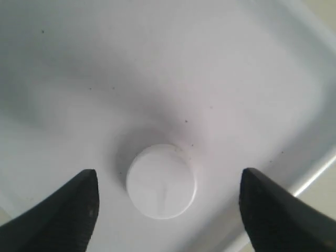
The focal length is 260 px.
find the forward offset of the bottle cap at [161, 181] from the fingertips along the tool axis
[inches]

1.2in

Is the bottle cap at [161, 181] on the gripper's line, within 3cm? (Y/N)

Y

